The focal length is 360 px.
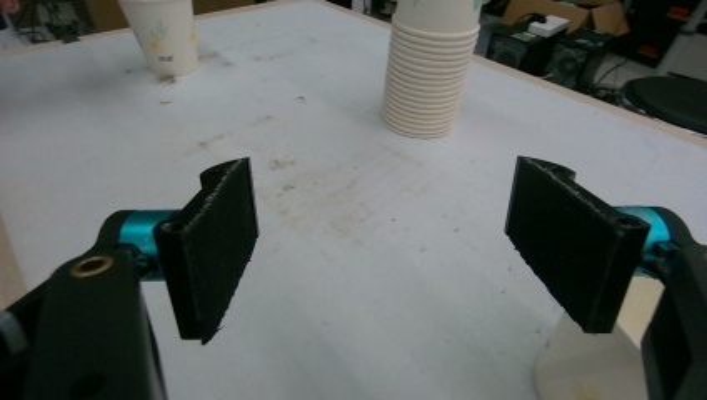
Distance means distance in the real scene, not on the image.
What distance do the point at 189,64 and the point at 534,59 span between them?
146.4 centimetres

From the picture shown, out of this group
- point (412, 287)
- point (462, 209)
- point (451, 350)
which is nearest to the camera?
point (451, 350)

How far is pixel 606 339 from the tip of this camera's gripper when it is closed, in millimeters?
90

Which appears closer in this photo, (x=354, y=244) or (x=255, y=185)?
(x=354, y=244)

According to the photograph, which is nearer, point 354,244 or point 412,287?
point 412,287

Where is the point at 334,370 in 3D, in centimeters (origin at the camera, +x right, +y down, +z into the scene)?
(-0.9, 8.5, 17.8)

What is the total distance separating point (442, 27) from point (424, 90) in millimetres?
51

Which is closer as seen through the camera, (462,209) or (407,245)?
(407,245)

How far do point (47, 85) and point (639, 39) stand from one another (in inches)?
112.20

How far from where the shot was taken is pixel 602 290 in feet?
0.244

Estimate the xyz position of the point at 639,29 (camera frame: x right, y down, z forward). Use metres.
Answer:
(1.709, -1.017, 2.149)

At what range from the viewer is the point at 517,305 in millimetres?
210

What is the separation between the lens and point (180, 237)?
67 millimetres

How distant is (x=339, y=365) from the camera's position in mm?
180

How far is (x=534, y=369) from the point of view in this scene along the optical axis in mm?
183

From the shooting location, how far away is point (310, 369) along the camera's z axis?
0.178 meters

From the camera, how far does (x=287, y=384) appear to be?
0.172m

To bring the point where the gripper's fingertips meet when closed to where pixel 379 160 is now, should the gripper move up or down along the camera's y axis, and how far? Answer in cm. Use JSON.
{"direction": "up", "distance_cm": 3.9}

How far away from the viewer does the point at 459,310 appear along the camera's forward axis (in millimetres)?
205

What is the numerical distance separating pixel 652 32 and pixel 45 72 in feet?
9.305

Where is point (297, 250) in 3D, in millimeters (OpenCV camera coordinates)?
(-35, 33, 232)

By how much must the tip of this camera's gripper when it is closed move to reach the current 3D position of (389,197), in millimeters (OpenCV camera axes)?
(18, -8, 161)

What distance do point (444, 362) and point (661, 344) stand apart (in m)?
0.130

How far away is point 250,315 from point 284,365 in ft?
0.112

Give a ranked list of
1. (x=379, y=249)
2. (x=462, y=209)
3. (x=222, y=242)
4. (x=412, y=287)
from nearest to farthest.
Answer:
(x=222, y=242) → (x=412, y=287) → (x=379, y=249) → (x=462, y=209)

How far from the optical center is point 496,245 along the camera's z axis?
0.243 metres

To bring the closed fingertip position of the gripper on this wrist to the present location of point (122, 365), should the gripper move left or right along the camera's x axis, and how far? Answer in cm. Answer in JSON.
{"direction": "left", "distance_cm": 3.9}
